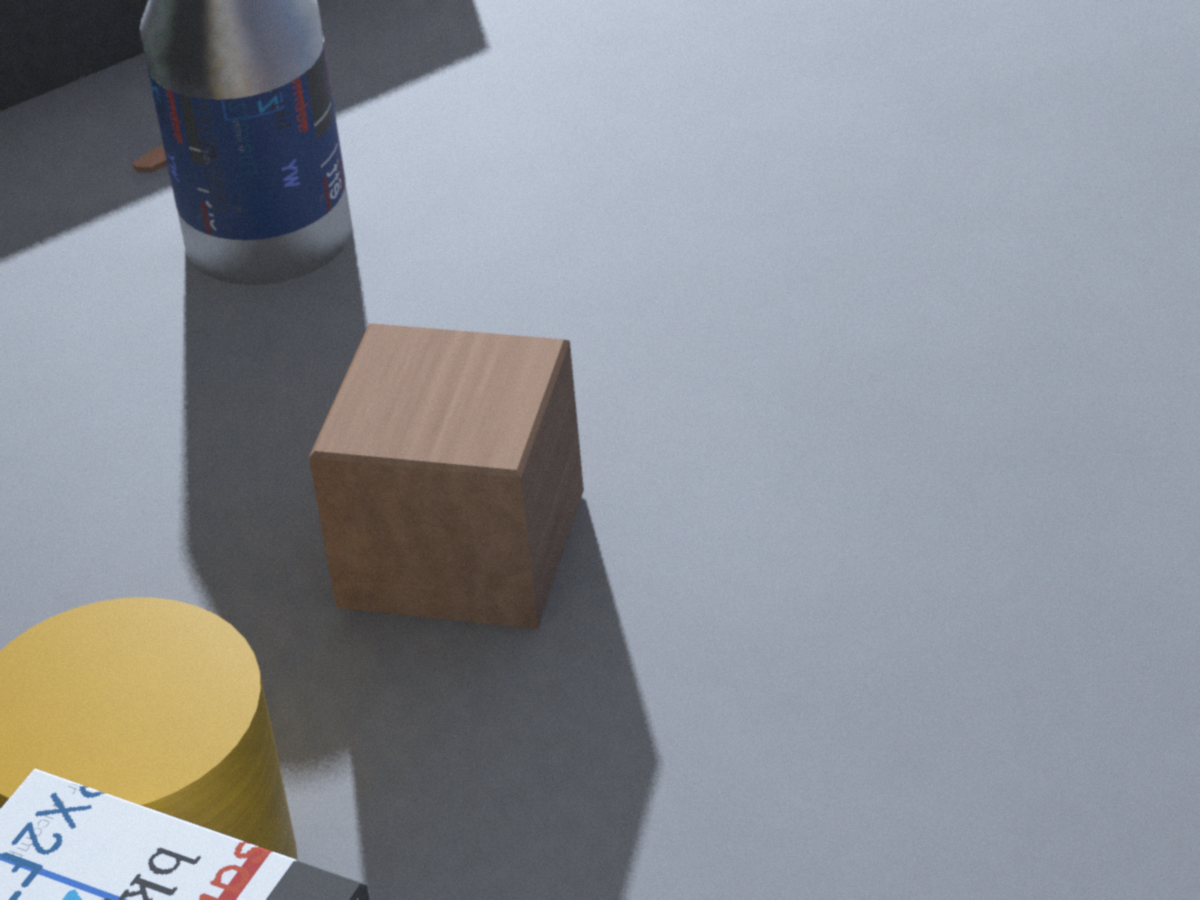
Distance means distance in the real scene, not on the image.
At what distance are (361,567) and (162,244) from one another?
166 mm

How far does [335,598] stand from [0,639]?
7.9cm

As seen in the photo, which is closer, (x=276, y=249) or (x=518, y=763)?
(x=518, y=763)

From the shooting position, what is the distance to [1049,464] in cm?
63.9

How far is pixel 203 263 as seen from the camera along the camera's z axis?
2.357 ft

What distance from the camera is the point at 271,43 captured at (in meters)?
0.67

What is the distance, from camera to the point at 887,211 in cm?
72.2

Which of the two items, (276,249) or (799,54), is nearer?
(276,249)

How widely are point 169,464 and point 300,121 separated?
9.8 cm

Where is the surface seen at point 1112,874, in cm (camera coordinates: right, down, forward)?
(10.5, 8.7, 54.2)

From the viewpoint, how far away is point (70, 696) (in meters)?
0.53

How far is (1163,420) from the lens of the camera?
0.65m

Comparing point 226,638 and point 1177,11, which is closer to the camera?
point 226,638

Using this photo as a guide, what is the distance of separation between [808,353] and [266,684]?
16.9 cm

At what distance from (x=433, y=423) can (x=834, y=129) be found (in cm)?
21.2

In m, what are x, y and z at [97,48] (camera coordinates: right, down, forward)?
(-0.151, -0.121, 0.798)

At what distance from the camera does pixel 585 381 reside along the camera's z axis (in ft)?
2.21

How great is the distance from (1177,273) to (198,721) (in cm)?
30.5

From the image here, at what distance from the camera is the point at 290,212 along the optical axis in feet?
2.31

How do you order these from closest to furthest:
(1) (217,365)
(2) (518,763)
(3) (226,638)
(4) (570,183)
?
(3) (226,638)
(2) (518,763)
(1) (217,365)
(4) (570,183)

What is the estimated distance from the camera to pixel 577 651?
0.60 meters

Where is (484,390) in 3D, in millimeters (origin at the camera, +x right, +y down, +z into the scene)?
(-26, -13, 598)

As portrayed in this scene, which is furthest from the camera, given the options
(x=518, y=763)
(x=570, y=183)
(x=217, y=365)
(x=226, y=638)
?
(x=570, y=183)
